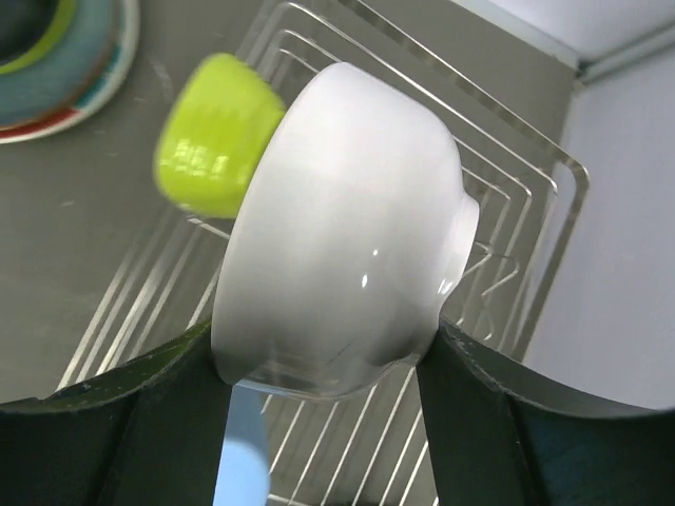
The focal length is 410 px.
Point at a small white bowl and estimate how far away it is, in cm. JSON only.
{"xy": [354, 231], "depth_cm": 9.2}
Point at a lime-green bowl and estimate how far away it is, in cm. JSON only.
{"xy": [224, 120], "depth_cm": 23.5}
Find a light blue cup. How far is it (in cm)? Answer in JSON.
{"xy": [243, 484], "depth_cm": 22.9}
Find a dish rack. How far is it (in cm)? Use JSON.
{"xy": [352, 450], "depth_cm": 41.1}
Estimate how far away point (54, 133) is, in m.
0.332
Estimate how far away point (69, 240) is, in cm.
33.6
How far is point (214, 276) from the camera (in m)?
0.372
